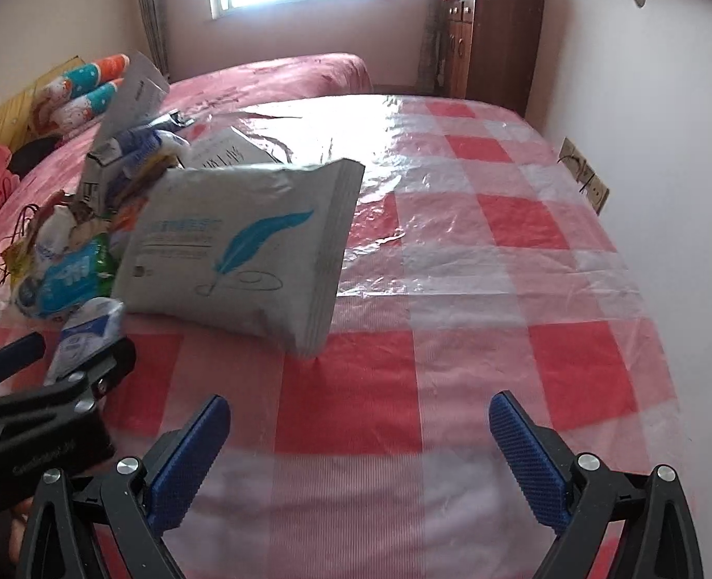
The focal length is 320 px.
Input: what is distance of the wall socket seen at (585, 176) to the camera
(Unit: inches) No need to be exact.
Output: 31 inches
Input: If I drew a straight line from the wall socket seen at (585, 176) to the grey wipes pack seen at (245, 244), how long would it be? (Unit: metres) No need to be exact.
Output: 1.07 metres
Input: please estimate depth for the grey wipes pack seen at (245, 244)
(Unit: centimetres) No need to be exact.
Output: 12 centimetres
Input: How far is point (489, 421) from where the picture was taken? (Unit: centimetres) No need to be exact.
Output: 10 centimetres
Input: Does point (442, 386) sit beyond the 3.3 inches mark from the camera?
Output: Yes
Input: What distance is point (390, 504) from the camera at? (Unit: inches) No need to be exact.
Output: 4 inches
